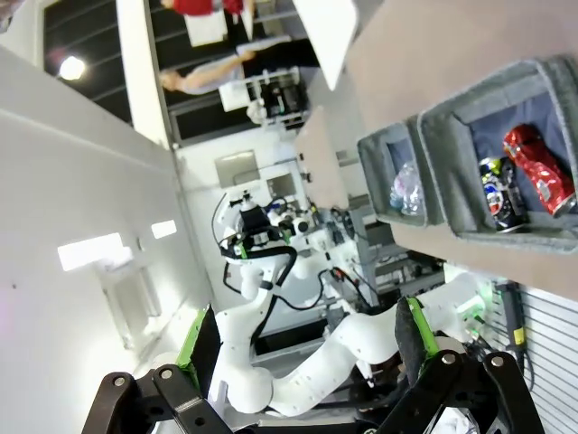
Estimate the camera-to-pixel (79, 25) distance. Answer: About 13.0 feet
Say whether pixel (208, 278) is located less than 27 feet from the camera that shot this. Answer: Yes
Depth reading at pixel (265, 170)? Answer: About 19.1 feet
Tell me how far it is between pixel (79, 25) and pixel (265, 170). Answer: About 14.0 feet
